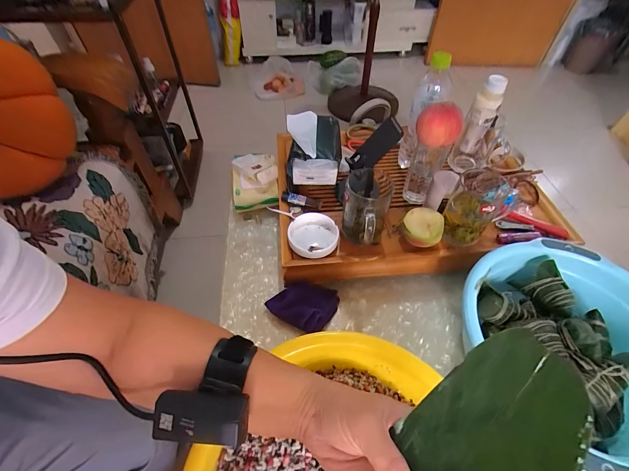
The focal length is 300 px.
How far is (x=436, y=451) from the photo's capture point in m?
0.220

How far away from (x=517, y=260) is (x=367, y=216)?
0.266m

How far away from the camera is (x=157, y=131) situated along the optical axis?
3.464 ft

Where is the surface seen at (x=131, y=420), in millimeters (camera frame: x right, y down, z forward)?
(-227, 230, 376)

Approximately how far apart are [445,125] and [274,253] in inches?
14.95

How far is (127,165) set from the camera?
81.7 cm

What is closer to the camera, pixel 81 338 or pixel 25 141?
pixel 81 338

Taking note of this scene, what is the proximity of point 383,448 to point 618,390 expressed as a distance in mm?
387

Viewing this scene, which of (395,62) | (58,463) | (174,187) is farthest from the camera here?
(395,62)

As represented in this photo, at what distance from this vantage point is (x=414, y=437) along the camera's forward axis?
222mm

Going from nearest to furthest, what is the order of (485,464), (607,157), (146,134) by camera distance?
(485,464), (146,134), (607,157)

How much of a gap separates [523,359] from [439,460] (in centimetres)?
10.6

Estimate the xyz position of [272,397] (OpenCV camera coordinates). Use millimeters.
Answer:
(-36, 140, 260)

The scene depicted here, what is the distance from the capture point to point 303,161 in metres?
0.561

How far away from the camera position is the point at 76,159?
78.1cm

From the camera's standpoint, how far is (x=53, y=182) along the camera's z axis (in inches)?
28.80

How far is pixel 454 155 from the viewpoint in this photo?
0.701 meters

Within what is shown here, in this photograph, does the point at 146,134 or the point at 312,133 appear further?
the point at 146,134

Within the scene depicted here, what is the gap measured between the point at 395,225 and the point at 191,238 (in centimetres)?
89.6

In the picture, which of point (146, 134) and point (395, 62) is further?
point (395, 62)

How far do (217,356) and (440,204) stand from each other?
0.448 m

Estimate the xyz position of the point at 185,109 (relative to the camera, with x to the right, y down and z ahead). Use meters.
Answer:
(-0.593, -0.579, 1.387)

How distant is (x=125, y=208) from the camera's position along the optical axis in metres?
0.807
